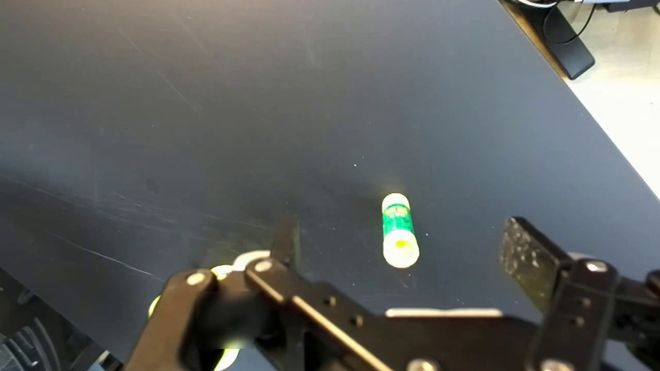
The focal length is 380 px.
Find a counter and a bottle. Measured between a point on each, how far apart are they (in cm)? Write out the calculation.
Counter: at (289, 103), depth ≈ 41.7 cm
Bottle: at (398, 226), depth ≈ 34.8 cm
Gap in the image plane ≈ 16.8 cm
Depth gap = 41.7 − 34.8 = 6.9 cm
Distance = √(gap in the image plane² + depth gap²) = √(16.8² + 6.9²) = 18.2 cm
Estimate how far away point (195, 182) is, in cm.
46.3
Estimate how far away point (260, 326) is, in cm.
11.6
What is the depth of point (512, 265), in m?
0.152
